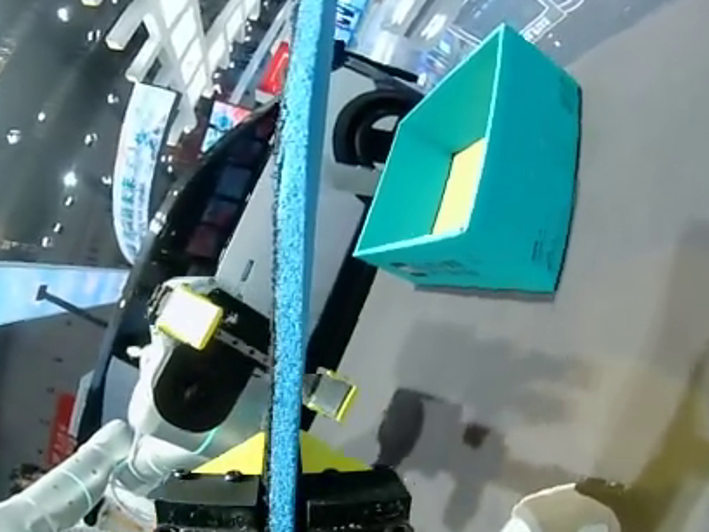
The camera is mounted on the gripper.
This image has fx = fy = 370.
the insole at [301, 162] camera distance (cm): 7
distance from camera to the surface at [66, 254] (cm): 553
closer to camera (the surface at [117, 212] vs the surface at [39, 181]): surface at [39, 181]
